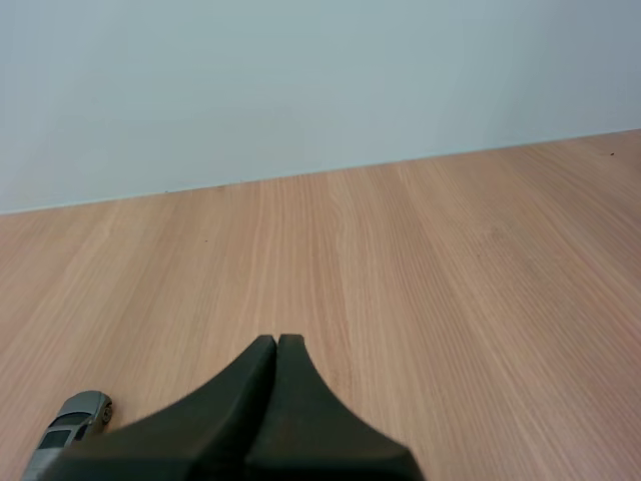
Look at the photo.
A string stretched from the spot at pixel column 459, row 317 to the car near column 71, row 426 would measure 0.25 m.
The spot at pixel column 341, row 45 and the spot at pixel column 115, row 377 sit about 0.36 m from each other.
Given the car near column 71, row 426 and the spot at pixel column 459, row 317, the farther one from the lens is the spot at pixel column 459, row 317.
The vector from the spot at pixel column 508, row 244 to the spot at pixel column 324, row 89 has a length of 0.25 m.
The spot at pixel column 508, row 244 appears at a camera distance of 0.33 m.
The z-distance from the camera to the spot at pixel column 341, row 45 is 0.40 m.
The depth of the spot at pixel column 115, row 377 is 0.26 m.
